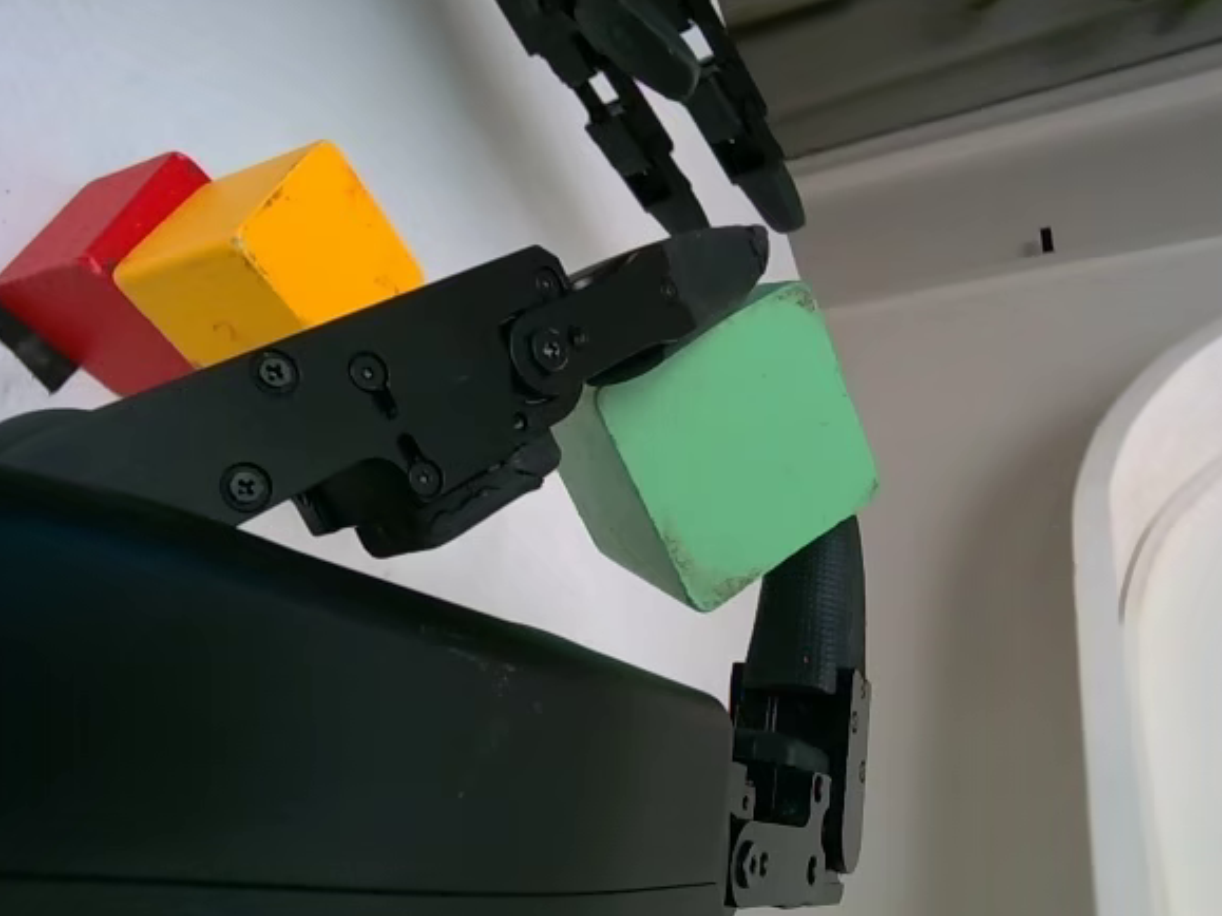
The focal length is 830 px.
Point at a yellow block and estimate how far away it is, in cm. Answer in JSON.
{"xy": [279, 245], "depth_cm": 20.1}
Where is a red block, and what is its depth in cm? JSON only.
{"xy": [55, 288], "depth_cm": 21.9}
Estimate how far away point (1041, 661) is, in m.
0.767
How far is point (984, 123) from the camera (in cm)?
168.8
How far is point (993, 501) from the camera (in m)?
0.904
